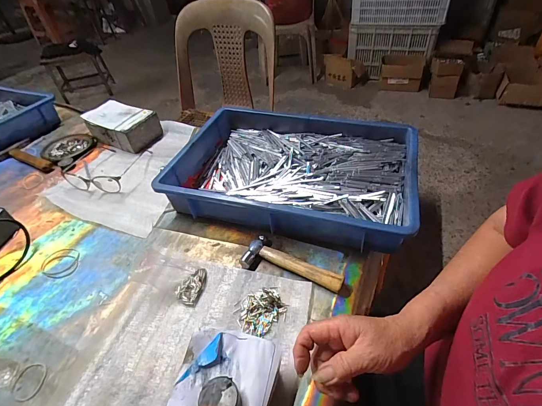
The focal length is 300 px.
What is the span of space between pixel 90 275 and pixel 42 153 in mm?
423

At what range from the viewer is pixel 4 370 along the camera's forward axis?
1.296 ft

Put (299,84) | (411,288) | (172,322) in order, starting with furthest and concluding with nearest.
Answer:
1. (299,84)
2. (411,288)
3. (172,322)

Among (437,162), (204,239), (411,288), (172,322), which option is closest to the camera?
(172,322)

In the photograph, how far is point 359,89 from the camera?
5.831 ft

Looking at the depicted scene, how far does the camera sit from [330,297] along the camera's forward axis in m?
0.430

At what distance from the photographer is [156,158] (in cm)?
67.8

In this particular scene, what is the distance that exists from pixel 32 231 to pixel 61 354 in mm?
266

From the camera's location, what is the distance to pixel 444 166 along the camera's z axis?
126.8 centimetres

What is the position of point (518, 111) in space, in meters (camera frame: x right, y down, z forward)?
(1.199, -0.441, 1.375)

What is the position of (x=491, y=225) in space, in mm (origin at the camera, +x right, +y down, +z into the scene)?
(253, 25, 334)

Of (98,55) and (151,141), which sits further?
(98,55)

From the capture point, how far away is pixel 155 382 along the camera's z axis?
1.221 feet

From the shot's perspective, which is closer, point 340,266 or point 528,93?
point 340,266

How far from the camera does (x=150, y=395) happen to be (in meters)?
0.363

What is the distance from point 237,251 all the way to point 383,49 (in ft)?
5.282

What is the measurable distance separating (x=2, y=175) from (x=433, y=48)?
5.923 ft

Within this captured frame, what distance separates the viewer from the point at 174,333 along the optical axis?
411mm

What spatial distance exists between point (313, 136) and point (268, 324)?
38.6 centimetres

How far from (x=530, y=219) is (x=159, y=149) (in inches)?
26.74

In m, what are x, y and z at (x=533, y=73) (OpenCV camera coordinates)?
(1.283, -0.634, 1.379)

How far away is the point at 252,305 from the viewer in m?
0.429

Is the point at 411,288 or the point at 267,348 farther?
the point at 411,288
